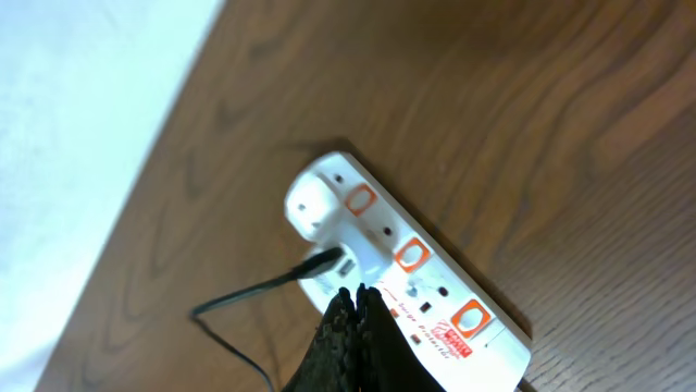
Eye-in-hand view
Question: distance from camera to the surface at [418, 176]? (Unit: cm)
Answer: Approx. 25.9 centimeters.

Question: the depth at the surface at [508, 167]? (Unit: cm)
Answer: Approx. 22.7 centimeters.

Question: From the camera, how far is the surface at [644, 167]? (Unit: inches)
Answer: Approx. 7.5 inches.

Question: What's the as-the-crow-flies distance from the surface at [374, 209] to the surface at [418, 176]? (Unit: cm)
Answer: Approx. 4.0 centimeters.

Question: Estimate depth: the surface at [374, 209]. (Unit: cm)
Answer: Approx. 25.4 centimeters.

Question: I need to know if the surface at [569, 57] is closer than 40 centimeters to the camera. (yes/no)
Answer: Yes.

